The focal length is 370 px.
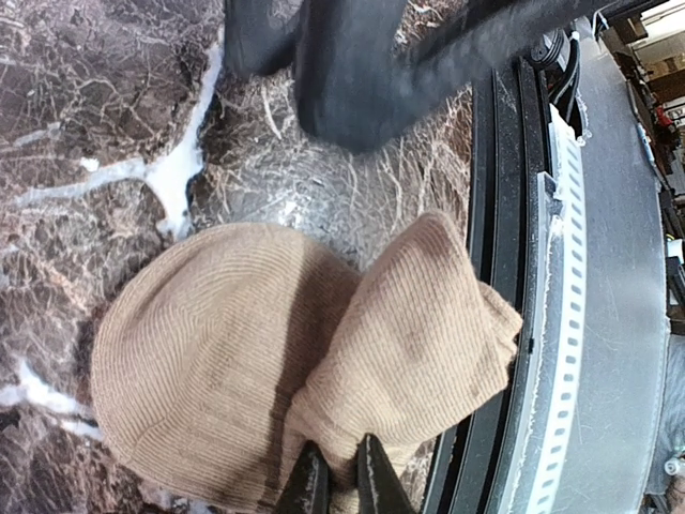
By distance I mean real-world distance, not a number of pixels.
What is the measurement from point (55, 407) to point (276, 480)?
6.1 cm

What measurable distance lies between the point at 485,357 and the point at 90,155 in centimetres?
11.1

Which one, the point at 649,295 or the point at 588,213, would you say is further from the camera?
the point at 649,295

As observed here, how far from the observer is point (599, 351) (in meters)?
0.211

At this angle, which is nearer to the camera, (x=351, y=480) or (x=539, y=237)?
(x=351, y=480)

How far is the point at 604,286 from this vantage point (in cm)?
22.4

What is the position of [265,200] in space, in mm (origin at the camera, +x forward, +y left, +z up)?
(103, 19, 16)

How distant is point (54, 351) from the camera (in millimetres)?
70

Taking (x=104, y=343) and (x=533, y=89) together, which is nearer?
(x=104, y=343)

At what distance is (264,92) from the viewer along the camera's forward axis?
0.350 ft

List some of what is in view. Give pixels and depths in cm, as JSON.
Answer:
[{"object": "tan sock", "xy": [246, 343], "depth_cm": 8.8}, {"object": "worktop", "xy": [96, 96], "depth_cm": 8.0}]

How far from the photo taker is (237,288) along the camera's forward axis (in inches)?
3.42

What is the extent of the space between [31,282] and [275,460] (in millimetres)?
78

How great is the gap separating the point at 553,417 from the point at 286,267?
178mm

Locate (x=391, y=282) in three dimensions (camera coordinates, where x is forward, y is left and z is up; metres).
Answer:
(0.079, -0.013, -0.005)

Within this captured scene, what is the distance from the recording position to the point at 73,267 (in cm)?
7.5

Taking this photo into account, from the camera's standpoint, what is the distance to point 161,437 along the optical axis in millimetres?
70

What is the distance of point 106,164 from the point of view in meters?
0.081
